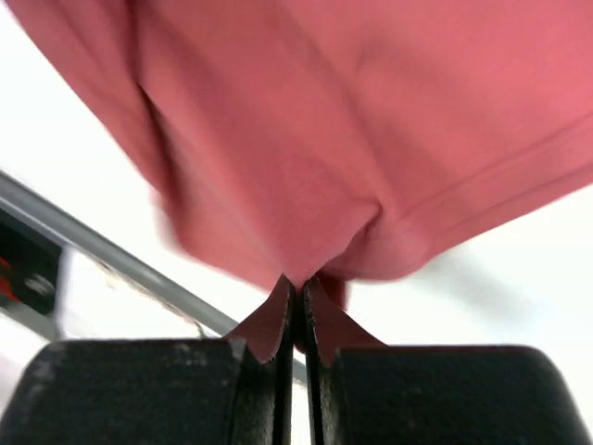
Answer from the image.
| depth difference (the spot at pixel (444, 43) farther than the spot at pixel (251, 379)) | 12 centimetres |
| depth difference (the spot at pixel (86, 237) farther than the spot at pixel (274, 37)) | 10 centimetres |
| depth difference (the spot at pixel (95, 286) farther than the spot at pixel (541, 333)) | 8 centimetres |
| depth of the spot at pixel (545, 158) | 17 centimetres |
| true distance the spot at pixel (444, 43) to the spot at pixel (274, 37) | 8 centimetres |
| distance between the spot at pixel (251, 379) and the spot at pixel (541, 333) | 22 centimetres |
